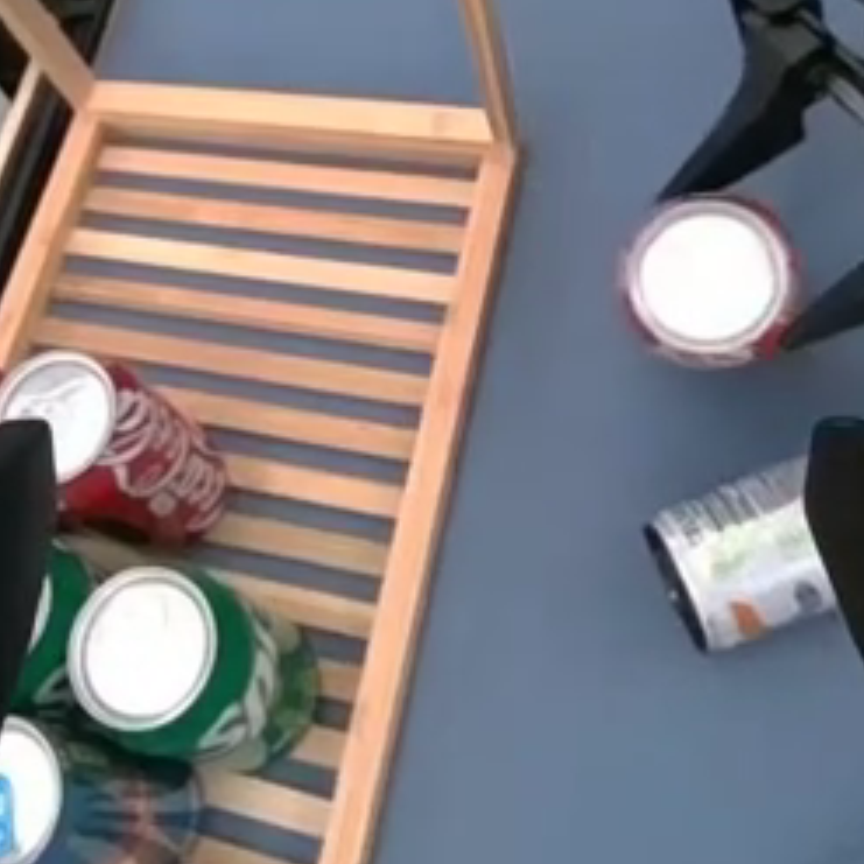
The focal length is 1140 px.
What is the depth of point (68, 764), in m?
0.372
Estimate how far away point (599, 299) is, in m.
0.536
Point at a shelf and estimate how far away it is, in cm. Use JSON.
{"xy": [253, 299], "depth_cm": 57.7}
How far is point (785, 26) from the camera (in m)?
0.448
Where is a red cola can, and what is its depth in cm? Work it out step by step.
Location: (711, 288)
Endpoints: (620, 279), (799, 279)
Size in the image = 799 - 620 = 179 px
Physical size ≈ 6.6 cm
Depth = focal length * physical size / size in the image = 1140 * 6.6 / 179 = 42.0 cm
